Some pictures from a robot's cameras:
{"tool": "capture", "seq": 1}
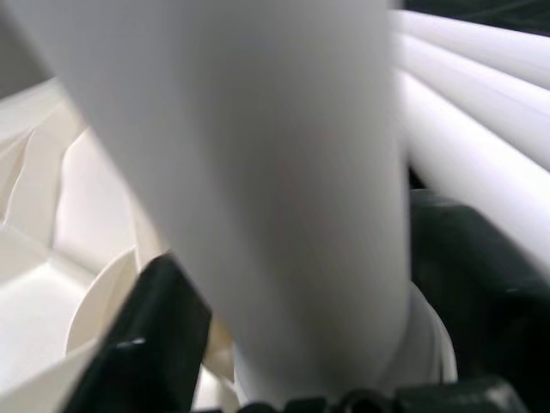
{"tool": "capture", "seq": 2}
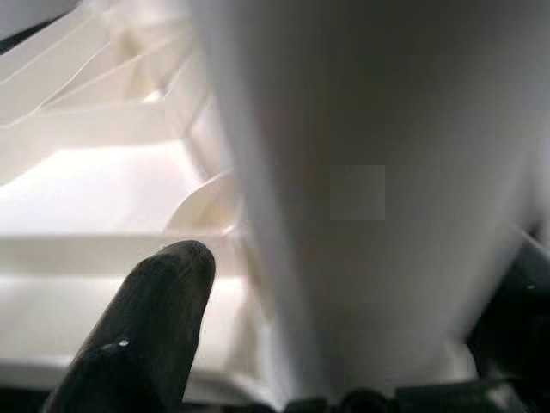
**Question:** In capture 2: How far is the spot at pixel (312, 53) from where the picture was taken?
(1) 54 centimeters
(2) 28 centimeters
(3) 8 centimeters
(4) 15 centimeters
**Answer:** 3

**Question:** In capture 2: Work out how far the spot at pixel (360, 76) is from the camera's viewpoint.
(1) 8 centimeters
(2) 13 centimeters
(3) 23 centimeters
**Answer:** 1

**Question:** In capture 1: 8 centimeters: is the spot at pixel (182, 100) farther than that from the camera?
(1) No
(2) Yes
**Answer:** 1

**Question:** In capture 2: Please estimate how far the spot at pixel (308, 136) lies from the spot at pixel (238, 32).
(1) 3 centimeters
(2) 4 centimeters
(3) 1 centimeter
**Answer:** 2

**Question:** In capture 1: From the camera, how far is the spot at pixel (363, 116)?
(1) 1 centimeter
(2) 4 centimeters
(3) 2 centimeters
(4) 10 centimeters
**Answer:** 2

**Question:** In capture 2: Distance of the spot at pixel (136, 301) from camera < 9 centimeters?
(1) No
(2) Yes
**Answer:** 2

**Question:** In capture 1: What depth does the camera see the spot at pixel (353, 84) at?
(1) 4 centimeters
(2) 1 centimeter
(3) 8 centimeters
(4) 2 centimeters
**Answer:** 1

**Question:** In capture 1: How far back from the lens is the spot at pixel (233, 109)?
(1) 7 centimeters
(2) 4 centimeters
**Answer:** 2

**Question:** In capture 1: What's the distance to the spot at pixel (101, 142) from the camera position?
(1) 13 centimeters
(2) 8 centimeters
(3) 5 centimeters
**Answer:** 3

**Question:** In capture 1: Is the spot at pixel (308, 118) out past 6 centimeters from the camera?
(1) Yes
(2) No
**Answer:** 2

